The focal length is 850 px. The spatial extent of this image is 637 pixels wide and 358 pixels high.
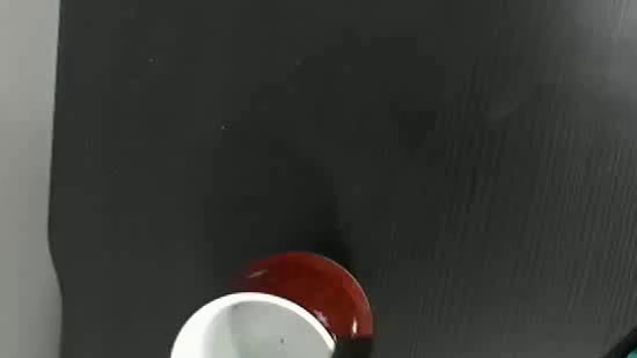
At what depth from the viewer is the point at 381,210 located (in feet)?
1.646

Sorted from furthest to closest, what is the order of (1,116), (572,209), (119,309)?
(1,116), (119,309), (572,209)

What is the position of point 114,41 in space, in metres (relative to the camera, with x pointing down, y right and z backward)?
(-0.077, -0.114, -0.520)

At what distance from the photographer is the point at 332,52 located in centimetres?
49.3

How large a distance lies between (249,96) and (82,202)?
0.408ft

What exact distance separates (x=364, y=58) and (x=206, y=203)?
129 millimetres

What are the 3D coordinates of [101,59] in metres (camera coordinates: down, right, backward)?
(-0.067, -0.122, -0.524)

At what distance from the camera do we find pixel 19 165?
0.684 m

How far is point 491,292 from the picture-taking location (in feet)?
1.625

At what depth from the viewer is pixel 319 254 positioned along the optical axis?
0.514m

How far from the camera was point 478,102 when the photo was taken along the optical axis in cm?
47.9

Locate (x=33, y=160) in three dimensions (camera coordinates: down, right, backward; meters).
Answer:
(-0.012, -0.217, -0.703)

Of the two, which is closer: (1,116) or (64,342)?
(64,342)

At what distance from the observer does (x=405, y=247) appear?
19.77 inches

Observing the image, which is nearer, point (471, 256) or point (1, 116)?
point (471, 256)

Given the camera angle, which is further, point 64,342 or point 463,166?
point 64,342

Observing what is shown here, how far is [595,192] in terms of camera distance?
0.472 m

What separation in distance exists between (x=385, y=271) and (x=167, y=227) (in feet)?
0.442

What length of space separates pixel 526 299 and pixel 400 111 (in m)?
0.133

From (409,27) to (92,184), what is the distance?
21.3 centimetres

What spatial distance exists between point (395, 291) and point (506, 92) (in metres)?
0.135

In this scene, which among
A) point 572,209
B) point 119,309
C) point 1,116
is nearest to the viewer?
point 572,209

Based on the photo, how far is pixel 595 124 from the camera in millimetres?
466
